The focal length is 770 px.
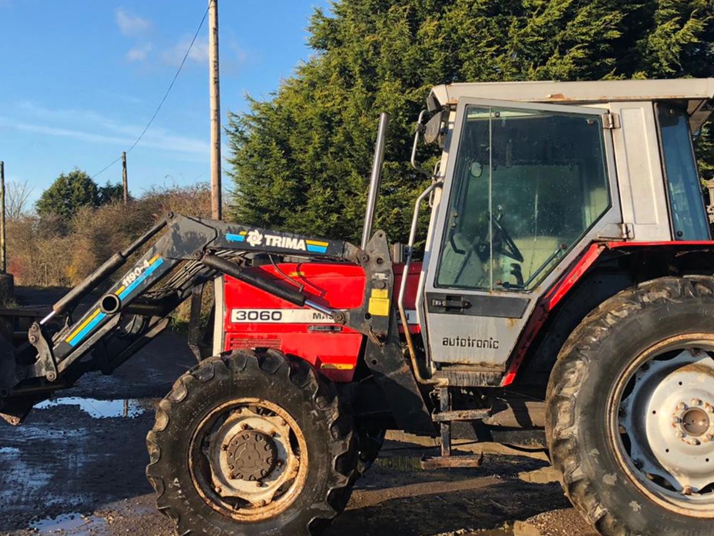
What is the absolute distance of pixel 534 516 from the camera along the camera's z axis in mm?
4937

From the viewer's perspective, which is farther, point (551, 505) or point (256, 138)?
point (256, 138)

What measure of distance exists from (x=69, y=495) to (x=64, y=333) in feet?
4.44

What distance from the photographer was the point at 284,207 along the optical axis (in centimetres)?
1430

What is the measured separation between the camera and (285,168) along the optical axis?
46.5ft

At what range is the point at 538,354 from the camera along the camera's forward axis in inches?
180

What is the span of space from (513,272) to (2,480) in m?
4.28

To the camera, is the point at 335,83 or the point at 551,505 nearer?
the point at 551,505

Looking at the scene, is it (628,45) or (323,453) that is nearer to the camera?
(323,453)

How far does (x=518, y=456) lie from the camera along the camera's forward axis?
654 centimetres

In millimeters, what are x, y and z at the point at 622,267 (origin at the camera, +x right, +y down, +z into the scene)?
(1592, -3, 4572)

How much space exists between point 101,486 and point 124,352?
1038mm

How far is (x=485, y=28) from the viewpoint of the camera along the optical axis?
498 inches

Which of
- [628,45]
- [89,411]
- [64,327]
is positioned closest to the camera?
[64,327]

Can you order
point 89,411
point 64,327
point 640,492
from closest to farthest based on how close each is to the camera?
point 640,492
point 64,327
point 89,411

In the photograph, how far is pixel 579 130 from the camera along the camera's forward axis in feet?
14.4

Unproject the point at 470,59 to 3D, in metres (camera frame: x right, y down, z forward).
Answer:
(1.89, -3.46, 12.60)

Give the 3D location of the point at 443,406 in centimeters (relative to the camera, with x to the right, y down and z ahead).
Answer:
(50, 79, 439)

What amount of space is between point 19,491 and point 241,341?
90.7 inches

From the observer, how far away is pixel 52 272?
3178 cm

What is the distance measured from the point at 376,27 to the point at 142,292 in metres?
9.95

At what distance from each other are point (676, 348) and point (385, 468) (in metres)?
2.88

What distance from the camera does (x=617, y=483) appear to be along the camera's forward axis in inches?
152
